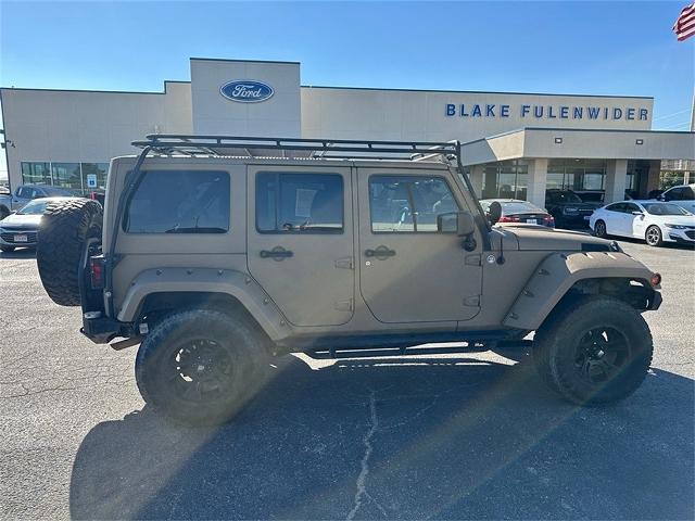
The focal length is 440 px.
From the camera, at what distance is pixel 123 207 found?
3295mm

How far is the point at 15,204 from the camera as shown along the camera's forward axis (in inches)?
684

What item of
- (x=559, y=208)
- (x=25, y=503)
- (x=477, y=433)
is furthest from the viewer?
(x=559, y=208)

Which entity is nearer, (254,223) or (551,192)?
(254,223)

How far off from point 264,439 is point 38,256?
7.47ft

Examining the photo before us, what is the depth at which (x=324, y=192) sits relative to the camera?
3549 millimetres

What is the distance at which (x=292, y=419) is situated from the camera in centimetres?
352

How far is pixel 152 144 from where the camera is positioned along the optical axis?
11.0 feet

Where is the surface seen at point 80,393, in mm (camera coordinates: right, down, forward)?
(-2354, 1174, 3926)

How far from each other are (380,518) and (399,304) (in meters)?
1.62

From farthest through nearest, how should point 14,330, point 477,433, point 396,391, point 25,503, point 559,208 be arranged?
1. point 559,208
2. point 14,330
3. point 396,391
4. point 477,433
5. point 25,503

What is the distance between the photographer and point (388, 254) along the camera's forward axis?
3.56 m

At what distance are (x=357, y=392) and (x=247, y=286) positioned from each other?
4.76 feet

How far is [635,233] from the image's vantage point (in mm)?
14289

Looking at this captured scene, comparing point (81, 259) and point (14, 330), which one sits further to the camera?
point (14, 330)

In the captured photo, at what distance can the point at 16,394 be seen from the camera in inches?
153

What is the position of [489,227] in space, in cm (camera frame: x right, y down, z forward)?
(121, -28, 378)

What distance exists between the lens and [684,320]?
617 centimetres

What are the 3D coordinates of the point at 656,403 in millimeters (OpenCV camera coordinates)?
(2623, 1212, 3775)

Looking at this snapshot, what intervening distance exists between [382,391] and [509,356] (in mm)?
1684

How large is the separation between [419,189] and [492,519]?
2.38 metres

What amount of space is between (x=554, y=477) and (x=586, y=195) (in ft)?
75.5

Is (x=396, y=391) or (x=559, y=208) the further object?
(x=559, y=208)
